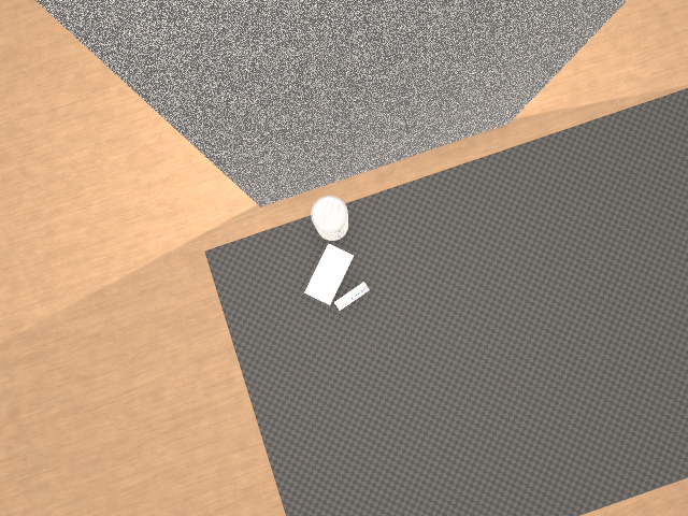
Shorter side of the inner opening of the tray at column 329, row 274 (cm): 5.5 cm
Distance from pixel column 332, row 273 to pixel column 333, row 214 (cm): 15.6 cm
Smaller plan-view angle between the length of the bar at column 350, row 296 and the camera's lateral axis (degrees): 34 deg
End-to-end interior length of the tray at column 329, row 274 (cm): 10.9 cm
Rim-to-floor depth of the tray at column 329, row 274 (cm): 0.9 cm
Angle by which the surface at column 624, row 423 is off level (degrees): 0 deg
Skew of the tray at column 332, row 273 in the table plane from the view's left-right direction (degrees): 64 deg
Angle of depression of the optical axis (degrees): 85 deg
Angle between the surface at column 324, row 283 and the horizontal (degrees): 0 deg
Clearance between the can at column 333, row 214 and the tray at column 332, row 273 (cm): 0.7 cm
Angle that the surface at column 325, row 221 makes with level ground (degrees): 1 deg
